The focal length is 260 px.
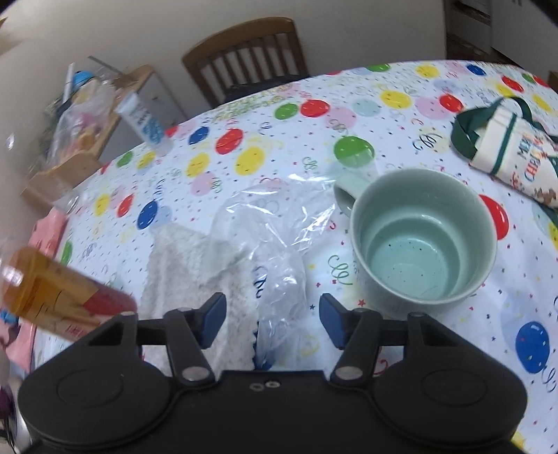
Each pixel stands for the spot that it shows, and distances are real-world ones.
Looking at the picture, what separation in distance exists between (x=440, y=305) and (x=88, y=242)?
1.556ft

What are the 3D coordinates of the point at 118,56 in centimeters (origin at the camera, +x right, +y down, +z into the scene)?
(-63.3, -73.8, 71.9)

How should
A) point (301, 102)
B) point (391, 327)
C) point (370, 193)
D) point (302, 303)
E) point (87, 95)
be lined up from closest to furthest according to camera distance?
point (391, 327)
point (370, 193)
point (302, 303)
point (301, 102)
point (87, 95)

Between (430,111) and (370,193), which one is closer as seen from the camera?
(370,193)

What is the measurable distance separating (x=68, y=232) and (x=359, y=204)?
54.1 cm

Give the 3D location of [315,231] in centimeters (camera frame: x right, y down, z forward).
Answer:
(3.8, -0.6, 23.2)

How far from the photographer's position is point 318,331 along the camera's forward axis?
18.8 cm

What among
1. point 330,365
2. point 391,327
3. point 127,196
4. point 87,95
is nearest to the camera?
point 391,327

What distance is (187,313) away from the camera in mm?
97

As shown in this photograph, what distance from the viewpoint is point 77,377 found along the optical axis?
4.3 centimetres

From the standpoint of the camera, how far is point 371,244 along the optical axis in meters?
0.179

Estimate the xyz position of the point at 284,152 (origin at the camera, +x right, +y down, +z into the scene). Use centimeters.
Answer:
(1.3, -10.2, 29.7)

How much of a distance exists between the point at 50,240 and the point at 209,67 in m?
0.860

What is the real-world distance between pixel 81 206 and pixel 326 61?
3.360 feet

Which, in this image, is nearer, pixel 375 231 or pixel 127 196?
pixel 375 231

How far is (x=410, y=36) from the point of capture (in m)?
0.758

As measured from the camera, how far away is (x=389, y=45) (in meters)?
0.809

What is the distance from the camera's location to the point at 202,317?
10.0 cm

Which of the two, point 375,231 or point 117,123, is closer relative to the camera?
point 375,231

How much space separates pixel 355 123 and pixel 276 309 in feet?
0.777

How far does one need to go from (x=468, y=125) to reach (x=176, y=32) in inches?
40.02

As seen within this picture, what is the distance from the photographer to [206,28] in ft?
2.381

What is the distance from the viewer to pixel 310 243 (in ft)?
0.749
